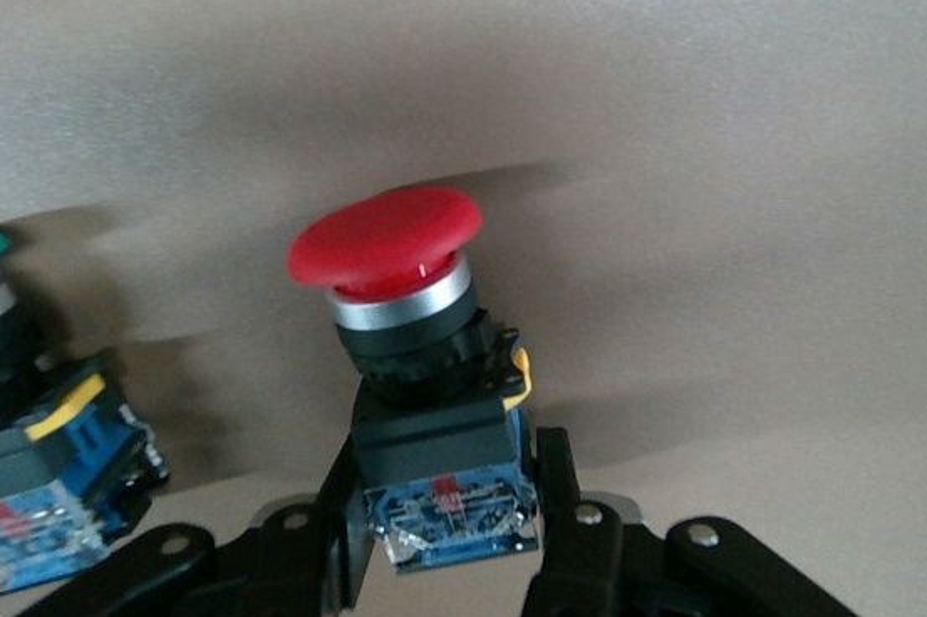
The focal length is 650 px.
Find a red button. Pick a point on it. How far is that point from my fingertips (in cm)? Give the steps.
Where the fingertips would meet: pixel (457, 461), depth ≈ 16.4 cm
Red button: pixel (386, 247), depth ≈ 12.4 cm
Forward = object depth - fingertip depth = 12.4 - 16.4 = -4.0 cm
Right of the fingertips ≈ -1.1 cm
Down from the fingertips ≈ -5.6 cm
Distance = √(forward² + right² + down²) = √((-4.0)² + (-1.1)² + (-5.6)²) = 7.0 cm
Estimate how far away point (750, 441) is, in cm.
16.7
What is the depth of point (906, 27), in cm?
13.5
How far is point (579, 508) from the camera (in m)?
0.117
